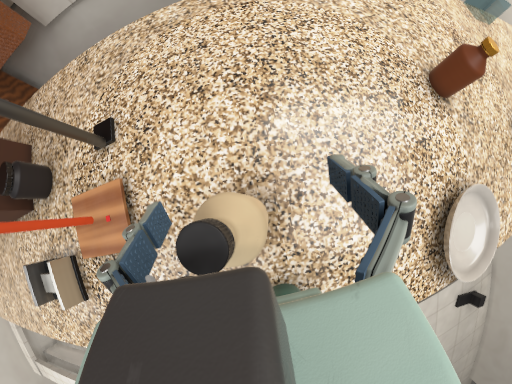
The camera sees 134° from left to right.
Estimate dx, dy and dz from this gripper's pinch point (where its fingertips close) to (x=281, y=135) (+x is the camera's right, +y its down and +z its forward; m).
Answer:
(0.047, -0.084, 0.143)

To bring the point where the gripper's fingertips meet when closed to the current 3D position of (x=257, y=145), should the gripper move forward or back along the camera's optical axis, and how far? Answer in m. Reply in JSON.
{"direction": "forward", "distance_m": 0.145}

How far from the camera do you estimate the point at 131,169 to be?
1.084 feet

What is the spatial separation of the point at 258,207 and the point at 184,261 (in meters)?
0.09

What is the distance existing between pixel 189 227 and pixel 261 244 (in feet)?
0.28

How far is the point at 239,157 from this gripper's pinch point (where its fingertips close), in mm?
155

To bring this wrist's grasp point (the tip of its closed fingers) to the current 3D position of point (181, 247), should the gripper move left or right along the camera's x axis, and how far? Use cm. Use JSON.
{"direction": "left", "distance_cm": 3.3}

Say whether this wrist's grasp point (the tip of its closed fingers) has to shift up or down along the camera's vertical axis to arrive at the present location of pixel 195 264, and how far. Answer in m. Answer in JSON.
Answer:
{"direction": "down", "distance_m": 0.041}

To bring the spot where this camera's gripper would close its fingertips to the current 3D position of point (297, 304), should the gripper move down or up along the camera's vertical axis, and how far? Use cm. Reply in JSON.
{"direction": "down", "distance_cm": 2.6}

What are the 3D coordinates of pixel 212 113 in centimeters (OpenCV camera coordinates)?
(-6.8, -12.3, 32.4)

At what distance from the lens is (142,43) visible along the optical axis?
343 mm

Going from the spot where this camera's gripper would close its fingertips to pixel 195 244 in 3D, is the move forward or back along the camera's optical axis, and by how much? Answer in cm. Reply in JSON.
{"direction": "back", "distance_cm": 5.7}

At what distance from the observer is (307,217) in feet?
1.01

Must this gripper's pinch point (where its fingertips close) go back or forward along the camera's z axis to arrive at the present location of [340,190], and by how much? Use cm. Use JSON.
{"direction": "back", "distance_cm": 2.1}

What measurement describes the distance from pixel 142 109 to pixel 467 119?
2.141ft

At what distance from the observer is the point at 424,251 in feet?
0.95

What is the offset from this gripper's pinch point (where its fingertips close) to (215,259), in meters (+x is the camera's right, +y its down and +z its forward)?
(-0.013, 0.037, -0.058)

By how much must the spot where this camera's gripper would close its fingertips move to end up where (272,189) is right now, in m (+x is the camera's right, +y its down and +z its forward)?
(0.033, -0.004, 0.141)

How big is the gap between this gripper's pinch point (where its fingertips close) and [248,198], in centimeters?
2.2

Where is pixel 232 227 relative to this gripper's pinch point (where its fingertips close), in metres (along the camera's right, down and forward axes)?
(-0.008, 0.026, -0.016)
